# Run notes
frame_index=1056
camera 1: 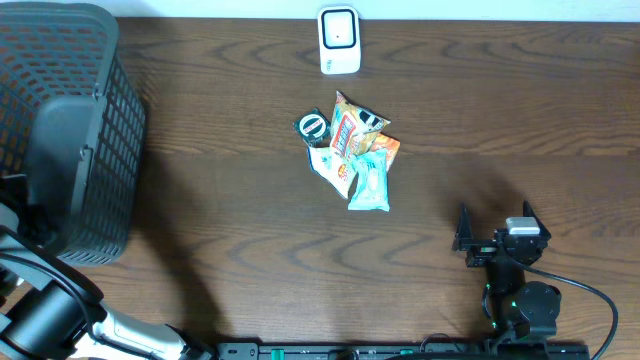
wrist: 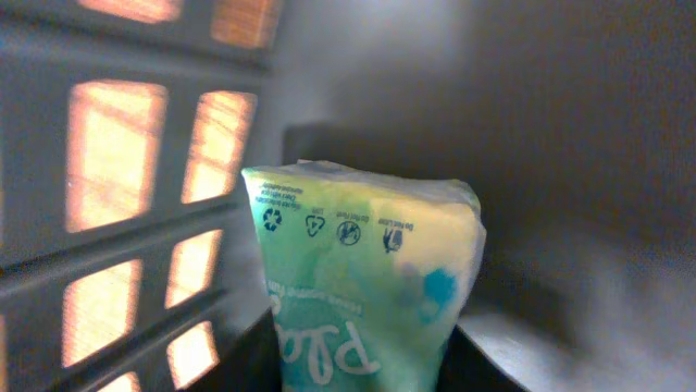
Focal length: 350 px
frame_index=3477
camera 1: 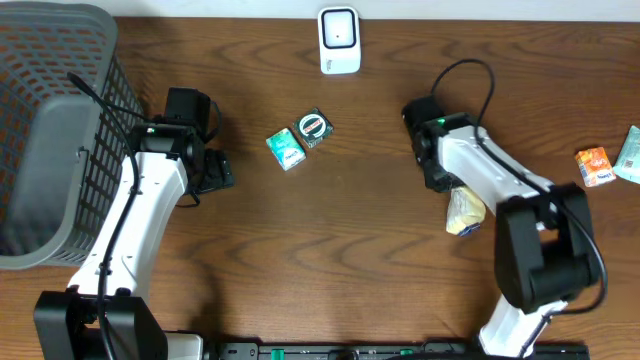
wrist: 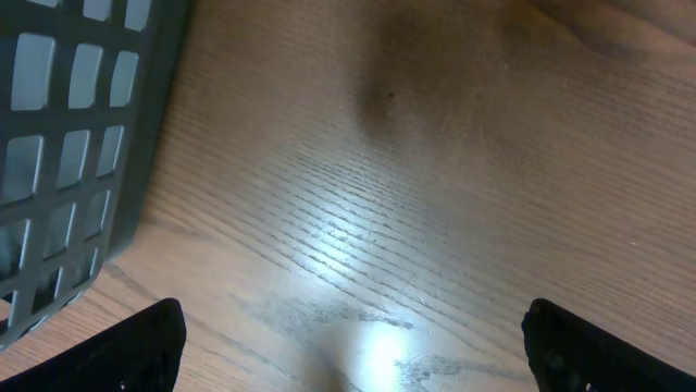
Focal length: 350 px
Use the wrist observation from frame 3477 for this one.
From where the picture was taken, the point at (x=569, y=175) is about 0.190 m away.
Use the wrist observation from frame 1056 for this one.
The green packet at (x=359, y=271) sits 0.066 m from the camera.
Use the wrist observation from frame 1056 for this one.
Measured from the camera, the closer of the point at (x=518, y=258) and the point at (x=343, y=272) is the point at (x=343, y=272).
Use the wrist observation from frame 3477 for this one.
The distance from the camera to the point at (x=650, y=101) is 0.176 m.
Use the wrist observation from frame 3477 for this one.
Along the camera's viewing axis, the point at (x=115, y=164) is 0.180 m out.
